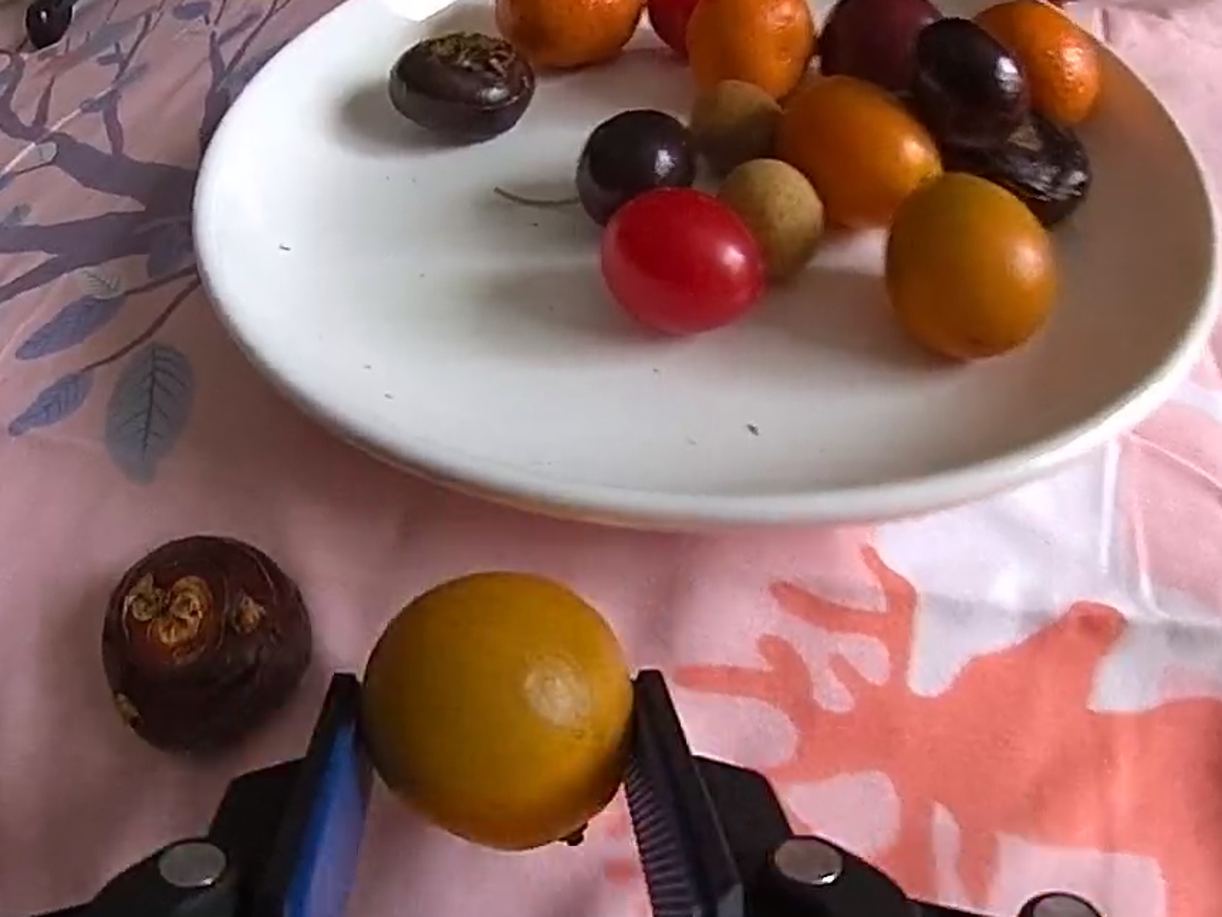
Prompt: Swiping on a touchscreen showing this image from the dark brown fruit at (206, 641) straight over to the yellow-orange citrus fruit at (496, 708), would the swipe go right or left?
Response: right

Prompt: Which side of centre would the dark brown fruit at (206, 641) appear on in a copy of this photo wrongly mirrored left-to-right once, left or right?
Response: right

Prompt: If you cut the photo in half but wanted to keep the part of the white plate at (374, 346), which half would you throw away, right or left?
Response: right

